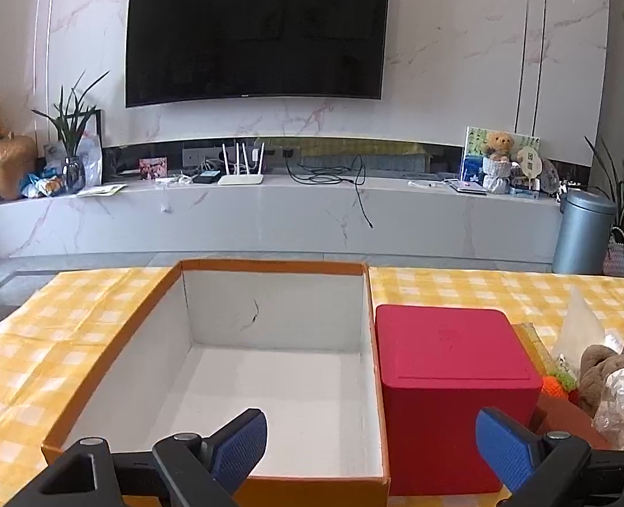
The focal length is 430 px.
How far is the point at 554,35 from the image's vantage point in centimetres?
159.1

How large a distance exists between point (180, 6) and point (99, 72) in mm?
513

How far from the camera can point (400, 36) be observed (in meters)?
1.674

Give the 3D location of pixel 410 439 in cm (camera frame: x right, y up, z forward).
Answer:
(6.4, -12.4, 26.5)

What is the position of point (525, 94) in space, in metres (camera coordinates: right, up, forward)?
(0.939, 0.763, 1.713)

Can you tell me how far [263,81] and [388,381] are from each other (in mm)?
1658

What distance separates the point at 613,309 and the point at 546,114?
1.518 m

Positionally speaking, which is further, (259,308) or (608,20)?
(608,20)

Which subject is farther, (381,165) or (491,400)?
(381,165)

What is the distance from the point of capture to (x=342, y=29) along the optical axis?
159.0cm

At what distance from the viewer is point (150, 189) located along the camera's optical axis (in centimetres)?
173.2

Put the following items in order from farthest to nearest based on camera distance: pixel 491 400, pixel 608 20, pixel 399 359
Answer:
pixel 608 20 → pixel 399 359 → pixel 491 400

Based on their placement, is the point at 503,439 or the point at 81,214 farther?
the point at 81,214

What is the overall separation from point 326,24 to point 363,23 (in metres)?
0.149

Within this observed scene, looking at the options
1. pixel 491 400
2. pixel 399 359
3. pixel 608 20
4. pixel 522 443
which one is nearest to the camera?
pixel 522 443

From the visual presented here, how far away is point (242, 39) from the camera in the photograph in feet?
5.339

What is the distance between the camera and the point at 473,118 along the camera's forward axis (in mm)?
1782

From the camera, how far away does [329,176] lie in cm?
183.6

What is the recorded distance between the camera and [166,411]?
37.9 centimetres

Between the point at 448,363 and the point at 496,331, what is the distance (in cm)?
6.6

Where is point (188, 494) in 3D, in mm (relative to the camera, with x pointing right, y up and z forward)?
(-24, -43, 69)

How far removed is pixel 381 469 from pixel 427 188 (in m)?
1.644

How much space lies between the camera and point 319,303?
0.445 meters
